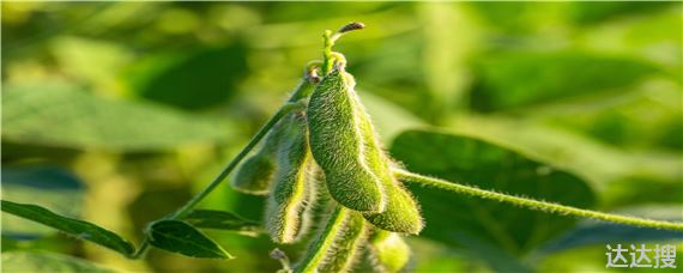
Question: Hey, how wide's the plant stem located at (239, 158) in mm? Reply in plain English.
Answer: Close to 2mm.

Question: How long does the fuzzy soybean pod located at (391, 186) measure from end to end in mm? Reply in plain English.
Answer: It's about 46mm long.

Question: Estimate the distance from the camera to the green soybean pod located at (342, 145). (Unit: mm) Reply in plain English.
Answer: 543mm.

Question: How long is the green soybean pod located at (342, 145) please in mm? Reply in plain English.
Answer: Approximately 43mm.

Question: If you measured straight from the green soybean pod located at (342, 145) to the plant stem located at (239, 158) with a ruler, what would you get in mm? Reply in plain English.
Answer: Around 49mm, point to point.

